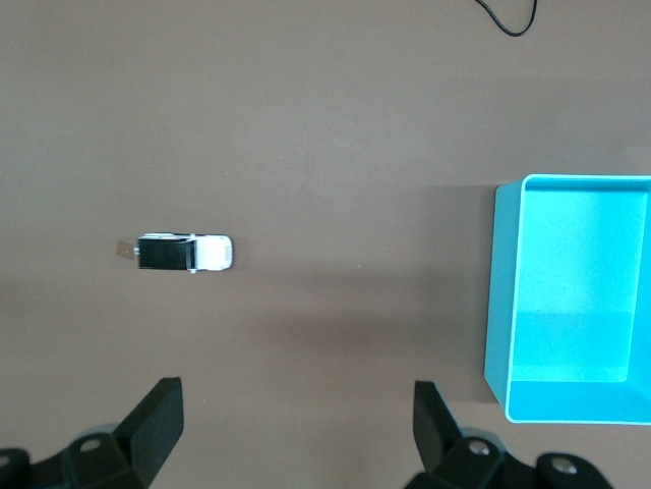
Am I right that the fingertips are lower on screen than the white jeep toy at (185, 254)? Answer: yes
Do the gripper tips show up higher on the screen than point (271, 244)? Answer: no
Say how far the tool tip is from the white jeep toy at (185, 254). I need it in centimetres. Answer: 39.1 cm
